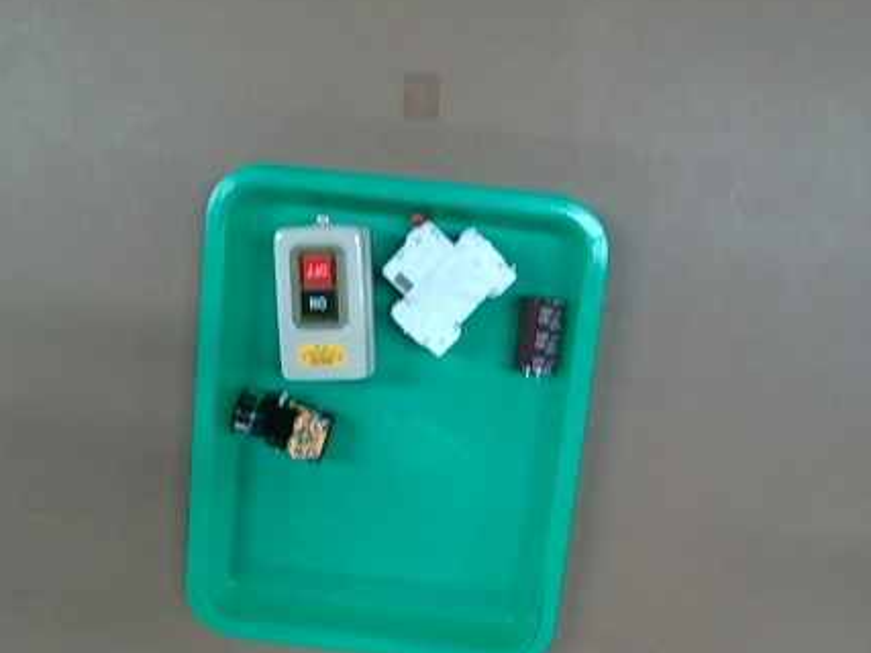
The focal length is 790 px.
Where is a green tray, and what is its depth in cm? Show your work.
Pixel: (380, 562)
Opposite edges: (195, 396), (584, 439)
Size in pixels = √((584 - 195)² + (439 - 396)²) = 391 px
Physical size ≈ 26.3 cm
Distance from the camera = focal length × physical size / size in pixels = 790 × 26.3 / 391 = 53.1 cm
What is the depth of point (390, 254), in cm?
53.1
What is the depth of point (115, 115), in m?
0.531
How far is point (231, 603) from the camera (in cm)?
57.7
